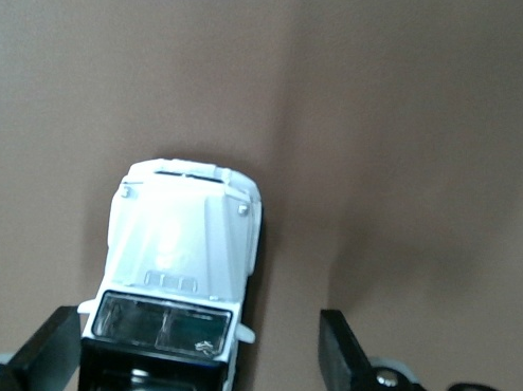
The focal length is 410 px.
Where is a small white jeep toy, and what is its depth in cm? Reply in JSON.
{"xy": [162, 333], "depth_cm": 13.0}
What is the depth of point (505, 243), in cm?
15.7
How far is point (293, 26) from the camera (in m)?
0.157
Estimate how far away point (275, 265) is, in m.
0.168
